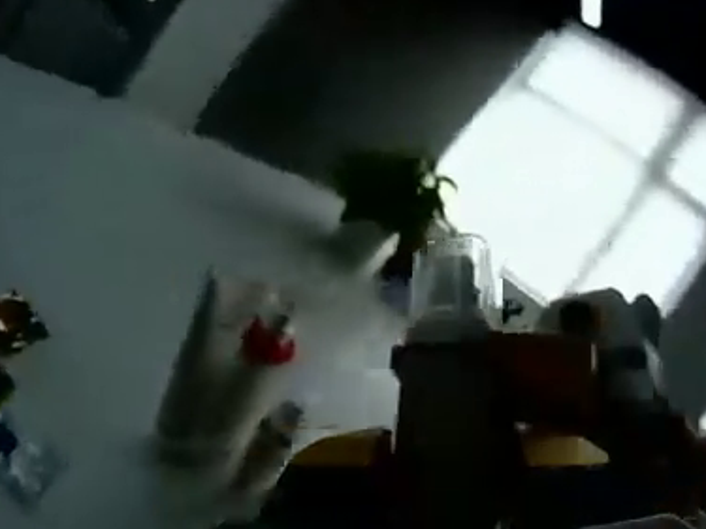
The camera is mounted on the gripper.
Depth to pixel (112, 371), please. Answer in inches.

12.4 in.

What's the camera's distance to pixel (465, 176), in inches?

94.2 in.

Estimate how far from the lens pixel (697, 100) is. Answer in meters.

1.649 m.

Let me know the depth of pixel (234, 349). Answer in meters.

0.272 m.

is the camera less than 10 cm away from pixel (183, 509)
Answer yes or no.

No.

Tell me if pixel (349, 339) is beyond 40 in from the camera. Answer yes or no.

No.

